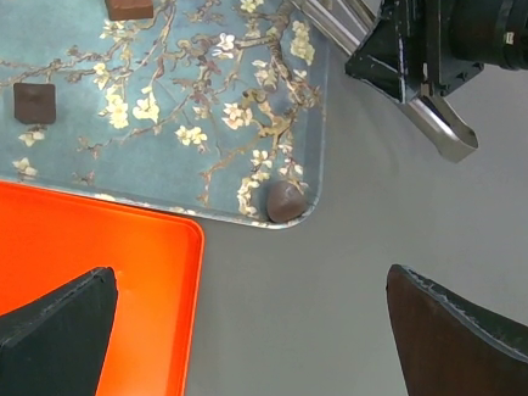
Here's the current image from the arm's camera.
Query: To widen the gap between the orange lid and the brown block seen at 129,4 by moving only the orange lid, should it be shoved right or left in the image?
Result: left
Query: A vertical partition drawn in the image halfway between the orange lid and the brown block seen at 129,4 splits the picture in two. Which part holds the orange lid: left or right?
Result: left
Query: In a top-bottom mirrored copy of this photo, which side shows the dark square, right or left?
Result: left
